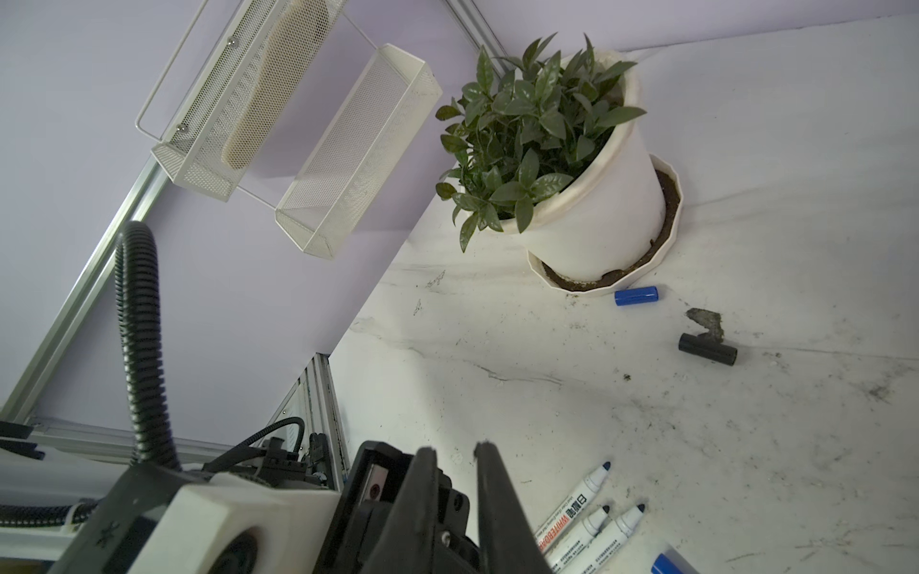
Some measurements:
For moving the white pot at (595, 226) to the leafy green plant, state the direction in the image: up or down.
Answer: up
As seen in the frame, should the leafy green plant be carried up or down to reach the blue cap at (646, 293)?
Answer: down
are the fingers sitting to the left of the leafy green plant?
Answer: yes
Should the gripper translate right or left in the image frame to decrease separation from the blue cap at (646, 293)?
Answer: right
Determine whether the white pot at (595, 226) must be displaced right or left in the image frame to align with the gripper.
Answer: left
